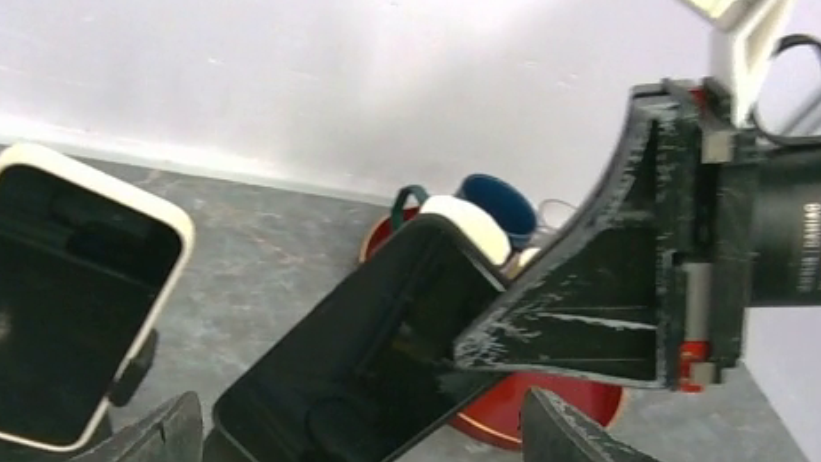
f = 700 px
Prompt: How far must the end effector move forward until its tips are level with the phone at x=70, y=262, in cm?
Response: 10.8 cm

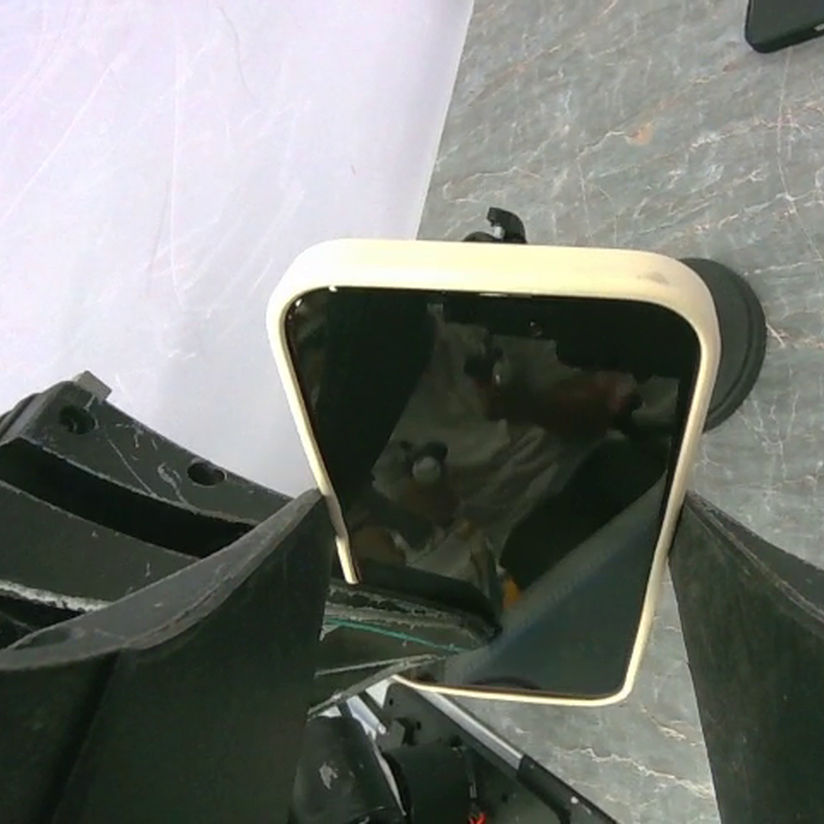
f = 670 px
Prompt: How far must the end effector move forward until its tips are level with the phone at x=778, y=24, in cm?
Response: 35.3 cm

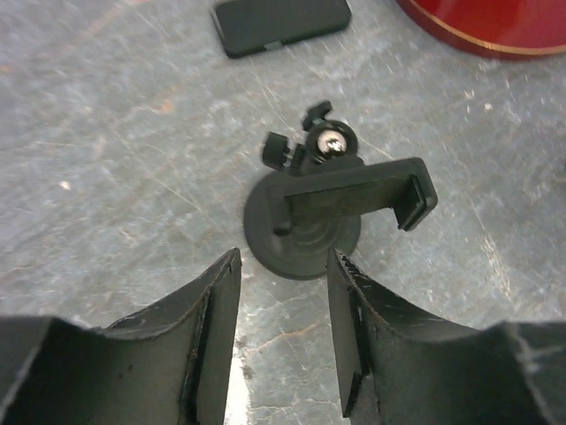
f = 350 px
Prompt: How far must the end effector move forward until its tips are level with the phone stand at x=303, y=210, in cm?
Response: 2.0 cm

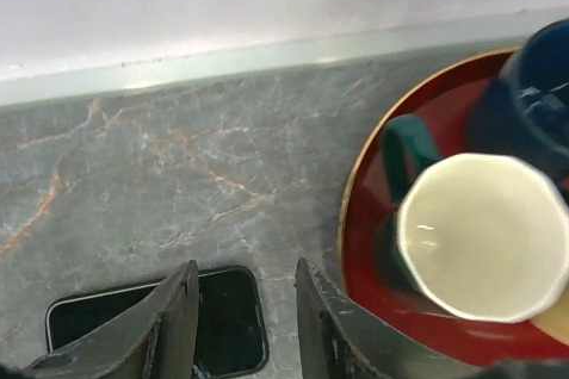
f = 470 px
Prompt: How far must the end effector move forward until its tips are level with the red round tray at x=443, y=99, in cm?
Response: 21.0 cm

